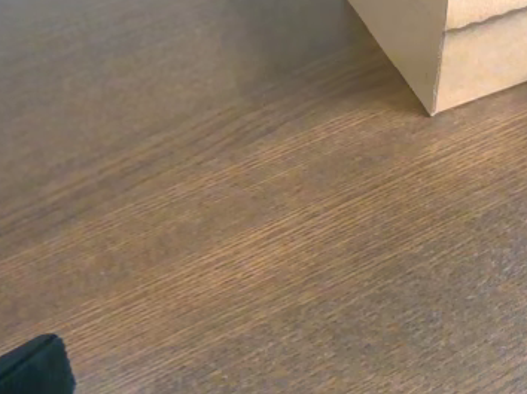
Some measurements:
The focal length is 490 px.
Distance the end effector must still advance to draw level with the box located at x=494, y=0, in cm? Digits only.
15.5
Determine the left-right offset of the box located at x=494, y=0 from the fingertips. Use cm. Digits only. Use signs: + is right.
8.1
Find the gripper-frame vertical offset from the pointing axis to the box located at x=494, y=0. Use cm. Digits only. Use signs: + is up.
5.3
